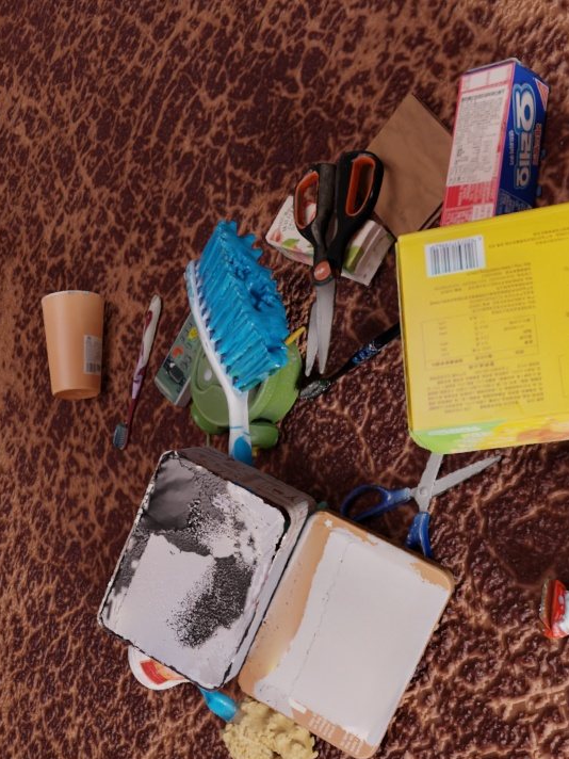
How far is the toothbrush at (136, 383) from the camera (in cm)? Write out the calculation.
Edge pixels: (158, 296), (117, 448)
True span across the line of sight: about 18.6 cm
Span in the image = sqrt((158 - 117)^2 + (448 - 296)^2) = 157 px
Focal length: about 980 px
Depth = focal length * true span / span in the image = 980 * 18.6 / 157 = 116.1 cm
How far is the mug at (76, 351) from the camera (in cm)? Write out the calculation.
Edge pixels: (72, 290), (72, 399)
True span across the line of sight: about 13.6 cm
Span in the image = 399 - 290 = 109 px
Depth = focal length * true span / span in the image = 980 * 13.6 / 109 = 122.3 cm
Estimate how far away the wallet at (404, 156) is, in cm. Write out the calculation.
Edge pixels: (413, 94), (392, 233)
True span across the line of sight: about 13.0 cm
Span in the image = sqrt((413 - 392)^2 + (233 - 94)^2) = 141 px
Depth = focal length * true span / span in the image = 980 * 13.0 / 141 = 90.4 cm
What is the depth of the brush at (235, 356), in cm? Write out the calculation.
Edge pixels: (196, 261), (250, 464)
True span across the line of sight: about 19.5 cm
Span in the image = sqrt((250 - 196)^2 + (464 - 261)^2) = 210 px
Depth = focal length * true span / span in the image = 980 * 19.5 / 210 = 91.0 cm
